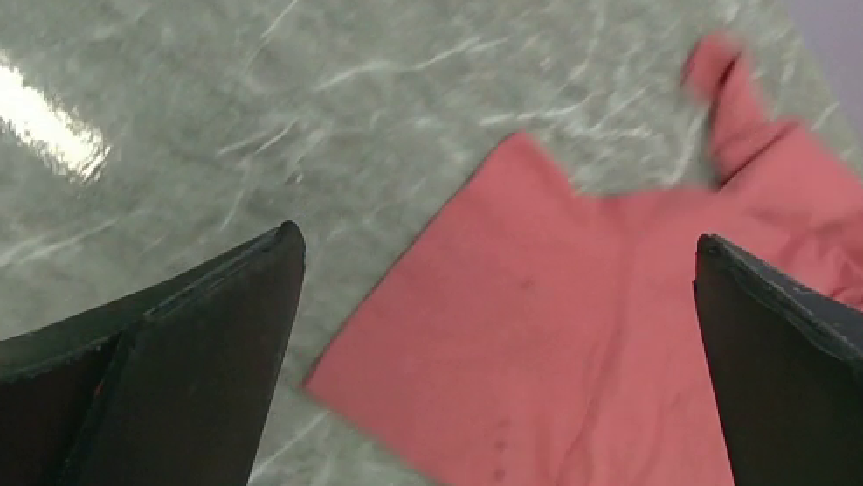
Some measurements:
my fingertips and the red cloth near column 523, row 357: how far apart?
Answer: 27.9 cm in a straight line.
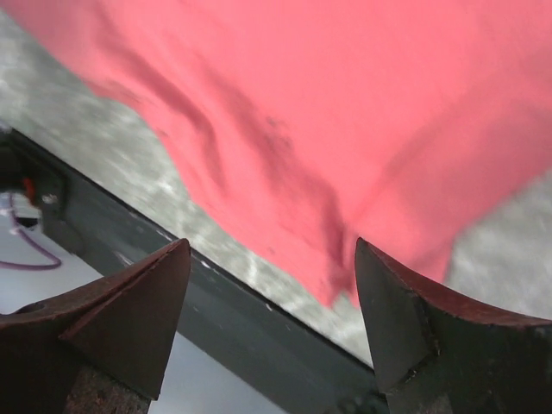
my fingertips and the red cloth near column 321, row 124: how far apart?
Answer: 12.9 cm in a straight line.
